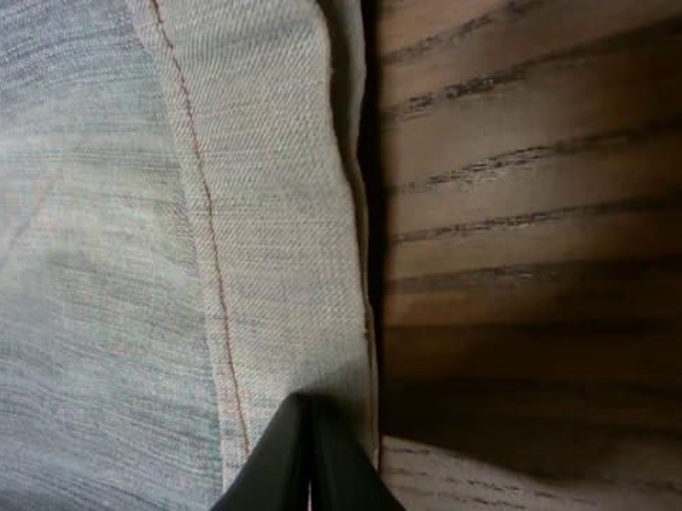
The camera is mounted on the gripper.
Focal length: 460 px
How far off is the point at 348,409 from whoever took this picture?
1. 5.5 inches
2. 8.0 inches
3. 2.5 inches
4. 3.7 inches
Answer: 4
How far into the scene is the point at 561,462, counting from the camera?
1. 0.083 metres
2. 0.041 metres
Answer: 1
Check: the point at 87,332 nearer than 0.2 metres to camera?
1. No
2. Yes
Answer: 2
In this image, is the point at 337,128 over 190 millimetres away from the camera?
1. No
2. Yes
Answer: 1
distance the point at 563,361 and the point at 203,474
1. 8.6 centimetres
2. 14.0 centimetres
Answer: 1
